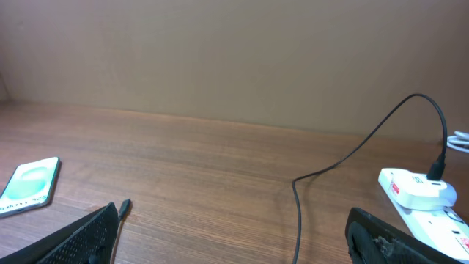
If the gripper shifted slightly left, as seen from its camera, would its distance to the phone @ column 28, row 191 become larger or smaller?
smaller

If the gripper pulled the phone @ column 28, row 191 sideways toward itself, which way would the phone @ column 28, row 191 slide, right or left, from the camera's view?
right

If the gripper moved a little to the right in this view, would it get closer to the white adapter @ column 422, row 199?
yes

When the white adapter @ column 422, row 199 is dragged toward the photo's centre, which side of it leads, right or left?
left

